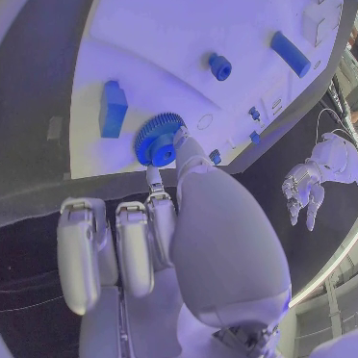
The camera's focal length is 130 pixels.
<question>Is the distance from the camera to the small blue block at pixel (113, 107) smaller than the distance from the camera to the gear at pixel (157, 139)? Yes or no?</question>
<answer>Yes</answer>
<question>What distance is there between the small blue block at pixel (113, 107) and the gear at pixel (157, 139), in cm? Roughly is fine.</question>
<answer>It comes to 6 cm.</answer>
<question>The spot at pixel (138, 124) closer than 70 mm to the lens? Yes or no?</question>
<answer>No</answer>
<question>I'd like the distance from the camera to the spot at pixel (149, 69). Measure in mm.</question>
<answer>Roughly 79 mm.</answer>
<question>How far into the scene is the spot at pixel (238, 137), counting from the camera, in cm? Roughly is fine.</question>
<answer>Looks like 26 cm.</answer>
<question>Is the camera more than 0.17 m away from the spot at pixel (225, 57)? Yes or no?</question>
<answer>No</answer>
